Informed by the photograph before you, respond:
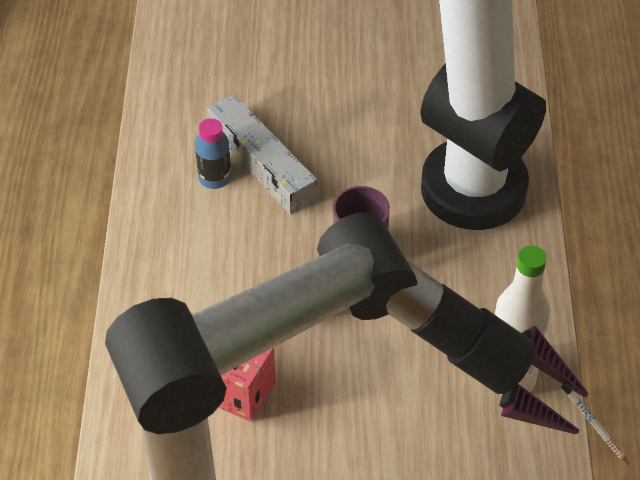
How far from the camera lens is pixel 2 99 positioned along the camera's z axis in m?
3.271

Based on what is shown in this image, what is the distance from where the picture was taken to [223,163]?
190.2cm

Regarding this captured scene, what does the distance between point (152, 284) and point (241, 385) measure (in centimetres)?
24.2

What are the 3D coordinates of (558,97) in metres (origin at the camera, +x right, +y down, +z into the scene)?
(0.530, -0.317, 3.272)

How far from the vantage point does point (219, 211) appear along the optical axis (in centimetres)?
190.9

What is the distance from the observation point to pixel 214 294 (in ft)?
5.989

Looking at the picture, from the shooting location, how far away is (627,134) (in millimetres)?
3202

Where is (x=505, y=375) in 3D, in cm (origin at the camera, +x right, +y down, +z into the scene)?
(17.3, 12.7, 137.6)

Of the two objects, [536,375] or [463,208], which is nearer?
[536,375]

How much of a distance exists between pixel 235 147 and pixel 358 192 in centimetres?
21.3

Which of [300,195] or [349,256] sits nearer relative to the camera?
[349,256]

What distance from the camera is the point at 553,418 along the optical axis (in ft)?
4.641

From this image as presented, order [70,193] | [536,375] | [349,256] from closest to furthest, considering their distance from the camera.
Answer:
[349,256], [536,375], [70,193]

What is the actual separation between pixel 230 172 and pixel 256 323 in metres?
0.810

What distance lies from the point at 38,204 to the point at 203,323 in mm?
2048

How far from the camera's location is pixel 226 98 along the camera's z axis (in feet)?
6.496

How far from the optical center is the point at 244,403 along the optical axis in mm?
1683
